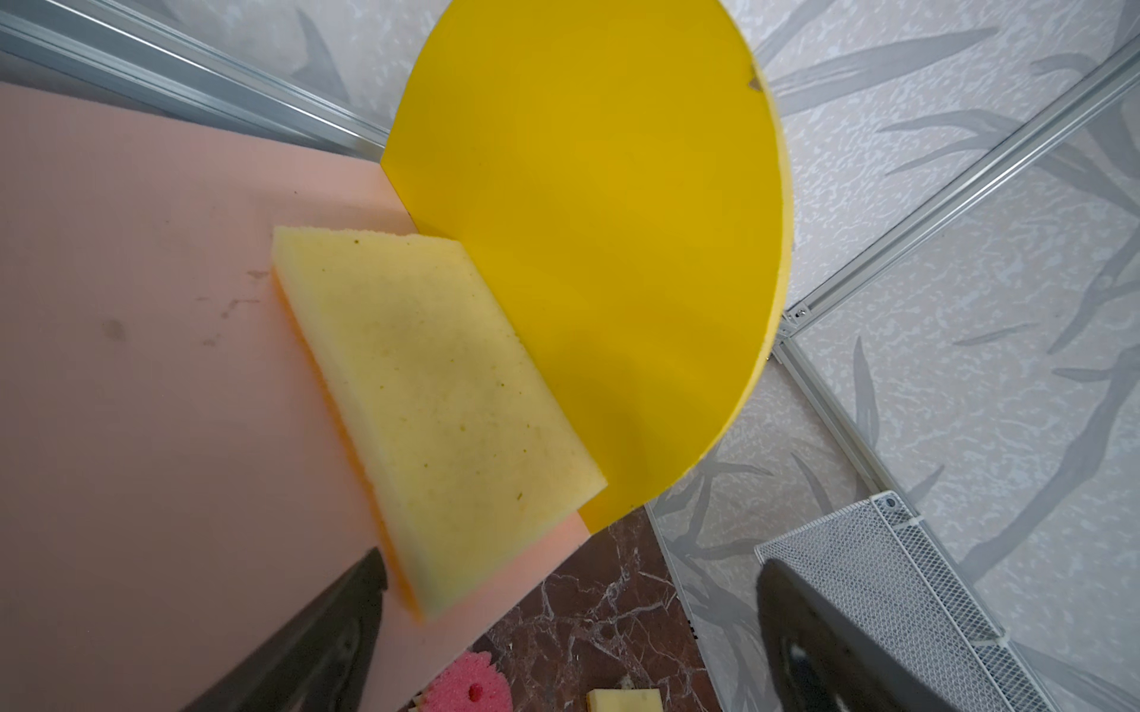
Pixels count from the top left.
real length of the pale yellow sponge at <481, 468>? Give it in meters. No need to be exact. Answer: about 0.11 meters
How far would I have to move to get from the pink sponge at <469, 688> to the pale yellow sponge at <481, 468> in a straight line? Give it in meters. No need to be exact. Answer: about 0.44 meters
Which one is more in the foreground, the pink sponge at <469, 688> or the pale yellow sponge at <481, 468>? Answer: the pale yellow sponge
